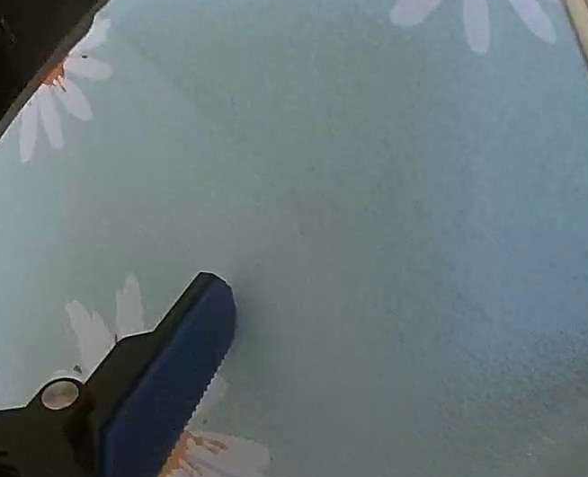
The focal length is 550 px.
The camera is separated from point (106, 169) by 14.1 centimetres.
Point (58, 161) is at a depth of 14.5 centimetres.
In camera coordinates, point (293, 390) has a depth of 12.2 centimetres.
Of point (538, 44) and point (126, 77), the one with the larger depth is point (126, 77).
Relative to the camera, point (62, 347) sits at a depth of 13.7 centimetres.
